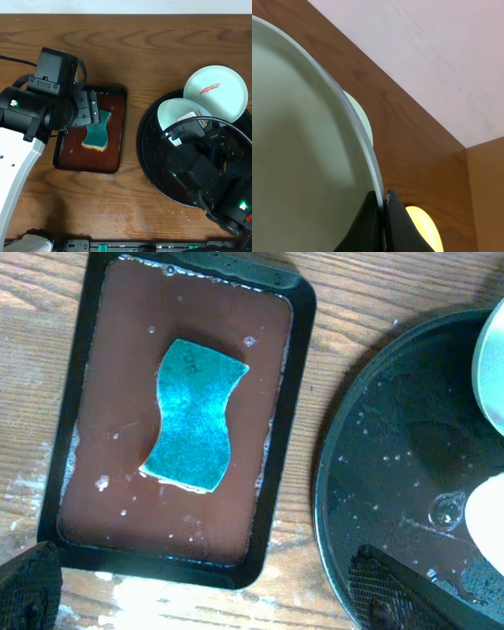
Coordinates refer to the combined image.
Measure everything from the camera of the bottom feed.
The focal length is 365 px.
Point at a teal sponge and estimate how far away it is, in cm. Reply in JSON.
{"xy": [195, 415], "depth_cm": 30.0}
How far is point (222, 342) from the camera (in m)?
0.33
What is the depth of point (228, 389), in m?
0.31
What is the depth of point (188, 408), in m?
0.30
